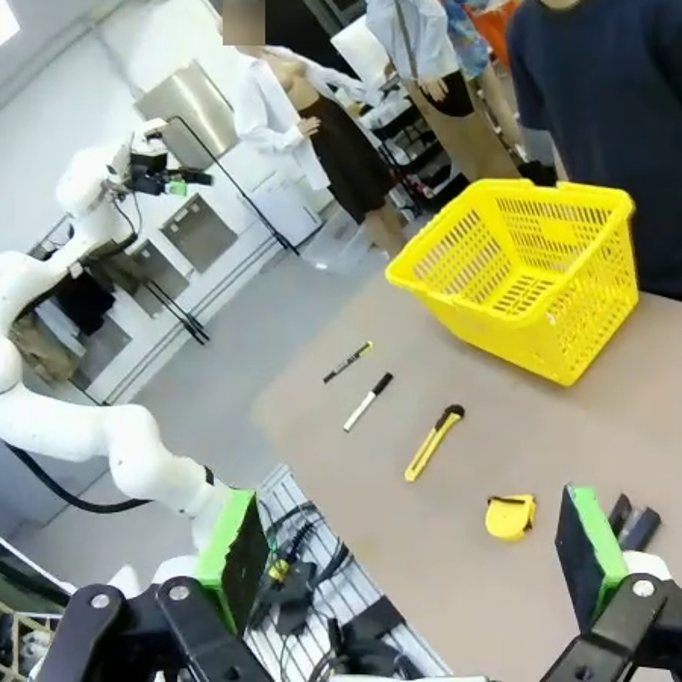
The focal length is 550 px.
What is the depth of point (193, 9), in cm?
374.4
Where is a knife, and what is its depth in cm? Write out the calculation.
Pixel: (434, 443)
Opposite edges: (404, 478), (460, 404)
Apparent size = sqrt((460 - 404)^2 + (478 - 404)^2) = 93 px
True size: about 14.5 cm
Distance = focal length * true size / apparent size = 550 * 14.5 / 93 = 85.8 cm
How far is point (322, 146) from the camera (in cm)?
238.8
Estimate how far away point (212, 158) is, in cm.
419.7
